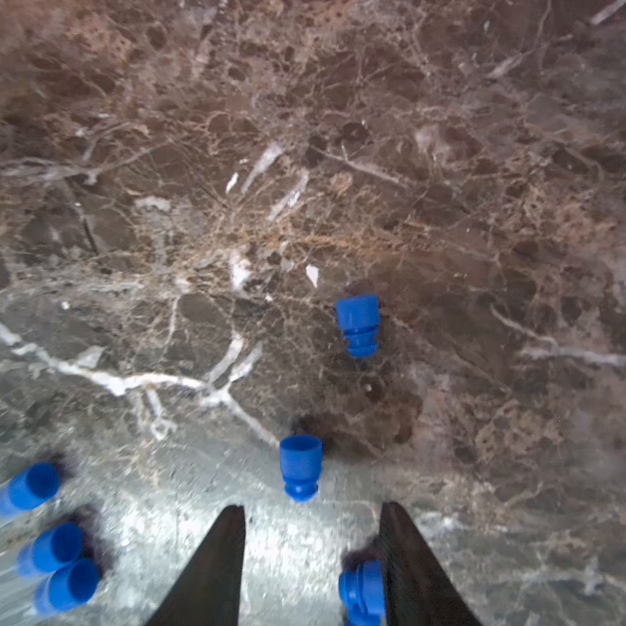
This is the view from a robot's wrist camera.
Input: Moving forward 4 inches along where it's aimed, does the hand stay short of the small bright blue plastic stopper at <35, 485>?
[1] Yes
[2] No
Output: [2] No
Input: What's the sideways correction so the jaws line up with the small bright blue plastic stopper at <35, 485>?
[1] left: 4.4 inches
[2] right: 4.4 inches
Output: [1] left: 4.4 inches
